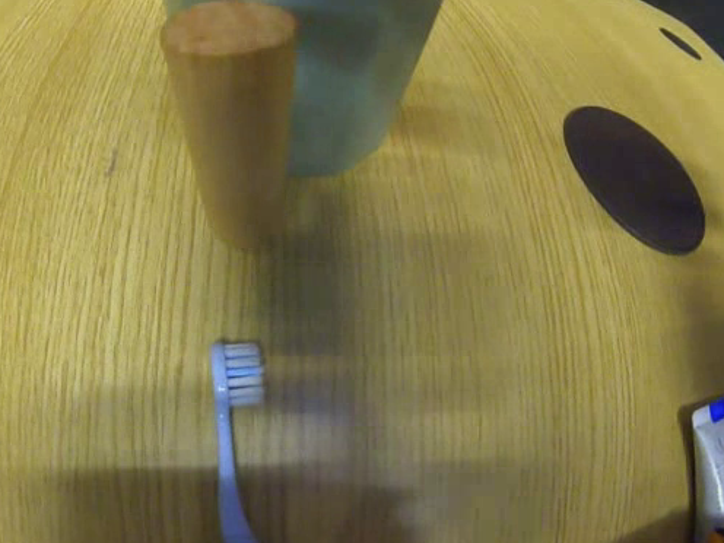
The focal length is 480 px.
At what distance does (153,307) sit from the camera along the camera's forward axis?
152 millimetres

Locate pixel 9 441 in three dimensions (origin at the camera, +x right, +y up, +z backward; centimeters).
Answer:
(-12.4, -6.3, -12.0)

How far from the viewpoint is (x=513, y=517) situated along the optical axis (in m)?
0.147

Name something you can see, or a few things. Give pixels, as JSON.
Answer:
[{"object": "pale-blue cup", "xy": [334, 32]}, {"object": "wooden handle", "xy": [232, 120]}]

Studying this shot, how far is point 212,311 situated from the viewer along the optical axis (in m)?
0.156

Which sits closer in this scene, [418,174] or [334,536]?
[334,536]

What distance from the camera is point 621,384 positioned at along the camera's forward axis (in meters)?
0.180

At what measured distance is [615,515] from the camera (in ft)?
0.511

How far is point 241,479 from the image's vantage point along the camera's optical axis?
13.4cm

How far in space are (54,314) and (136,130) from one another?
100 mm

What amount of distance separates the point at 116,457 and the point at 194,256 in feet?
0.285

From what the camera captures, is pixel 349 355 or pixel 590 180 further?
pixel 590 180

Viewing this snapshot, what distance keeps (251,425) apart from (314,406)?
22 mm

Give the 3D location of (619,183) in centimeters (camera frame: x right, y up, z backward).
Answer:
(14.3, 6.3, -22.8)

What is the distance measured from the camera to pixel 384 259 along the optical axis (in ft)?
0.583

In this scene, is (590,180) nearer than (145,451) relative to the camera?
No

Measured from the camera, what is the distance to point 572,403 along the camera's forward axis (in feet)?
0.560

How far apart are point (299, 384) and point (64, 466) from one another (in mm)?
90
